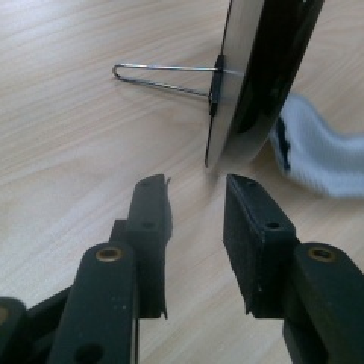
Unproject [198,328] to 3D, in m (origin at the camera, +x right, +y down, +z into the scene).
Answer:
(0.008, 0.076, 0.172)

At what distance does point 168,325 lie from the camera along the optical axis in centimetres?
16.9

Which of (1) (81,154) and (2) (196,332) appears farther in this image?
(1) (81,154)

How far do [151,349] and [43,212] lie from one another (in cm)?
9.0

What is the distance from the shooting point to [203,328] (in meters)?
0.172

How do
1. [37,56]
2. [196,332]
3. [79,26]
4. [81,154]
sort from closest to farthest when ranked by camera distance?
[196,332]
[81,154]
[37,56]
[79,26]

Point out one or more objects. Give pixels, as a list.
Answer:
- wire stand (168, 78)

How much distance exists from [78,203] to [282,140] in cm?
12.3

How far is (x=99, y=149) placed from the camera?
201 millimetres

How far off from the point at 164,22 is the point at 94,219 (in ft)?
0.575

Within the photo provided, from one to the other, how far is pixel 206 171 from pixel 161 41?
0.377ft

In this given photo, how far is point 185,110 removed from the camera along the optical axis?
23.1 centimetres

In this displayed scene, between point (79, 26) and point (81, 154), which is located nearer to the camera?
point (81, 154)

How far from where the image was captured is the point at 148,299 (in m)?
0.079

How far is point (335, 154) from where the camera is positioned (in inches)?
7.76

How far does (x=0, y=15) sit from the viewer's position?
0.225 meters

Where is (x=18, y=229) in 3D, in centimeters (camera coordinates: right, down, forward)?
(-8.6, 2.5, 16.8)

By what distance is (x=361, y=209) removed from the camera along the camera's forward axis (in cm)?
23.3
